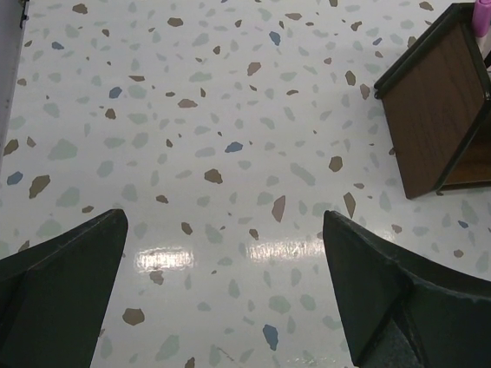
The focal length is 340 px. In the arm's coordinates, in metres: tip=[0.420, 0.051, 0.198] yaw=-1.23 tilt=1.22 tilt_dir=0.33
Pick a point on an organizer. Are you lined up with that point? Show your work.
Organizer: pixel (435, 108)
Where the gripper would land, going straight down: (222, 261)
Error right in the picture ≈ 0.188 m
Error up in the picture ≈ 0.125 m
Picture right, in the arm's axes = (cos(yaw), sin(yaw)) = (cos(-1.23), sin(-1.23)) = (0.334, -0.942)
Picture up, in the arm's axes = (-sin(yaw), cos(yaw)) = (0.942, 0.334)
Move = error right × picture right + error up × picture up = 0.188 × (0.334, -0.942) + 0.125 × (0.942, 0.334) = (0.181, -0.135) m
Target = tip + move = (0.420, 0.051) + (0.181, -0.135) = (0.601, -0.084) m
Distance to move = √(0.181² + (-0.135)²) = 0.226 m
Lined up (within 0.02 m)? 0.226 ≥ 0.02, so no
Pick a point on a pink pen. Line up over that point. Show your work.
Pink pen: pixel (484, 13)
Where the gripper would land, going straight down: (222, 261)
Error right in the picture ≈ 0.189 m
Error up in the picture ≈ 0.163 m
Picture right, in the arm's axes = (cos(yaw), sin(yaw)) = (cos(-1.23), sin(-1.23)) = (0.334, -0.942)
Picture up, in the arm's axes = (-sin(yaw), cos(yaw)) = (0.942, 0.334)
Move = error right × picture right + error up × picture up = 0.189 × (0.334, -0.942) + 0.163 × (0.942, 0.334) = (0.217, -0.124) m
Target = tip + move = (0.420, 0.051) + (0.217, -0.124) = (0.637, -0.073) m
Distance to move = √(0.217² + (-0.124)²) = 0.250 m
Already lined up (within 0.02 m)? 0.250 ≥ 0.02, so no
